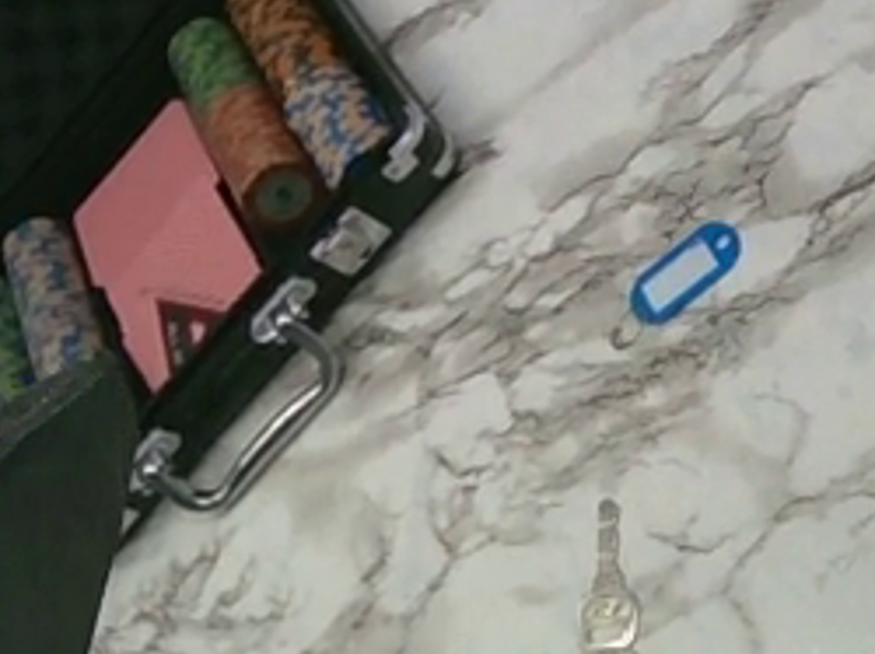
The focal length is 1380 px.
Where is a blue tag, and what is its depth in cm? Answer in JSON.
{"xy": [701, 257], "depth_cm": 51.1}
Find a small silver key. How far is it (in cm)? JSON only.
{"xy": [610, 610], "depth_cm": 47.6}
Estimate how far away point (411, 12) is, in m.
0.68
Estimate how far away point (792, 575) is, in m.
0.44
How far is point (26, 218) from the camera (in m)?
0.76
